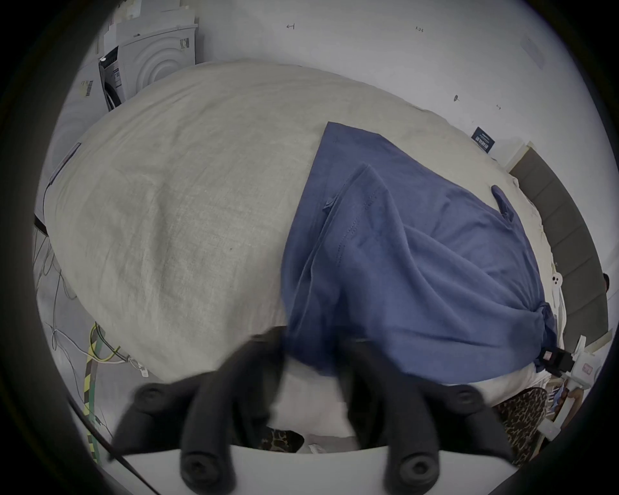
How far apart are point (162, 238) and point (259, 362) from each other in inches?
4.91

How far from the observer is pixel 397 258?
0.537 feet

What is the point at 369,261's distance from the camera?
15.7cm

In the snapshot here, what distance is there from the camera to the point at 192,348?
0.303 feet

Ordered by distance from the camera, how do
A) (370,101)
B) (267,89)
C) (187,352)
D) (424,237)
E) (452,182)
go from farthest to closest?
(370,101) > (267,89) > (452,182) > (424,237) > (187,352)

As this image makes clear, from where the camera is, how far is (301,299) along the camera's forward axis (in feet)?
0.41

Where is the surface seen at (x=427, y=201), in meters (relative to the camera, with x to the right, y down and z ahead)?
(0.163, -0.064, 0.215)

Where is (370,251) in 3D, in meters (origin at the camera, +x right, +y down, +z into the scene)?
(0.056, 0.003, 0.163)

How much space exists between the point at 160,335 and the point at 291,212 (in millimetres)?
142

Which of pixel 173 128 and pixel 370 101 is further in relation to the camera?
pixel 370 101

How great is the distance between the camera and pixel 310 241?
0.15 m

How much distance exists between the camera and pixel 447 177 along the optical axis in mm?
262

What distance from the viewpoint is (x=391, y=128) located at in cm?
29.8

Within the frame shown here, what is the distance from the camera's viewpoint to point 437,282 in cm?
16.6

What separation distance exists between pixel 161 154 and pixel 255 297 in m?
0.22

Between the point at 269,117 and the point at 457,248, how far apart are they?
13.00 inches

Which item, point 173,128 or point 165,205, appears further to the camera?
point 173,128

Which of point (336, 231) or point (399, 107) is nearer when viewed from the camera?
point (336, 231)

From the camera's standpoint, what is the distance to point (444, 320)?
0.15m

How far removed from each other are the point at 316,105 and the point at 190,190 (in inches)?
11.21

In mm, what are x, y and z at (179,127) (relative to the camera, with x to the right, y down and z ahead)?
(-204, -189, 196)

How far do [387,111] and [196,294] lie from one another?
54.0 cm

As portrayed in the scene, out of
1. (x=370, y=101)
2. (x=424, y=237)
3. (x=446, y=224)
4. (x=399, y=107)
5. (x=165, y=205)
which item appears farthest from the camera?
(x=399, y=107)
